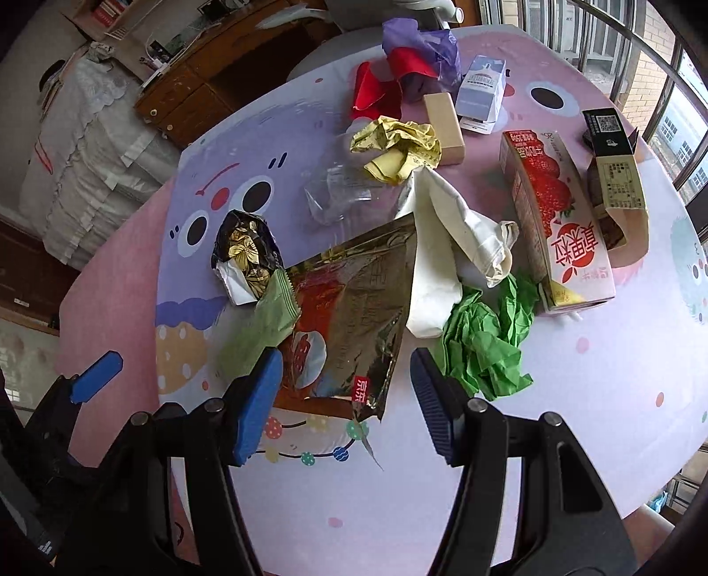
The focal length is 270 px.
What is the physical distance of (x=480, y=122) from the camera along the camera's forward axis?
22.9 centimetres

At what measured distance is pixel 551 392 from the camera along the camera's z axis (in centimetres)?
16.3

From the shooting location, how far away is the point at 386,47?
27.7cm

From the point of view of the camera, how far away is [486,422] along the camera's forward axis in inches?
2.56

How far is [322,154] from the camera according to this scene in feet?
1.088

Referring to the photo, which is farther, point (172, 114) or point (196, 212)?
point (172, 114)

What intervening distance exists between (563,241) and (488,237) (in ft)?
0.203

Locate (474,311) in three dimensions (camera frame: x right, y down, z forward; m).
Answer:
(0.082, 0.021, 0.160)

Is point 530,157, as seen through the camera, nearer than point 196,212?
Yes

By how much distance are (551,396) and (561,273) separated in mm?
107

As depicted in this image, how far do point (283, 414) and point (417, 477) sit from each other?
136 millimetres

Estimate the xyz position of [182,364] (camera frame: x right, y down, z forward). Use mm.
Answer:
(-210, 111, 295)

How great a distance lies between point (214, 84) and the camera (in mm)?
1073

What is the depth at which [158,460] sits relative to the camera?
0.174 feet

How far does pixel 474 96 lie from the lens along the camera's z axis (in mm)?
210

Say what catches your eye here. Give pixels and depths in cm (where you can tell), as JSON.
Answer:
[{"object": "opened brown box", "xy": [615, 186]}, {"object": "tabletop", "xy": [443, 465]}, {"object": "strawberry milk carton", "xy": [558, 222], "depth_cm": 14.6}, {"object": "red-and-gold foil pouch", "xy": [354, 310]}]

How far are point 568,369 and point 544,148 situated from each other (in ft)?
0.606

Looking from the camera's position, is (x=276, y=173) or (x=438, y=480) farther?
(x=276, y=173)
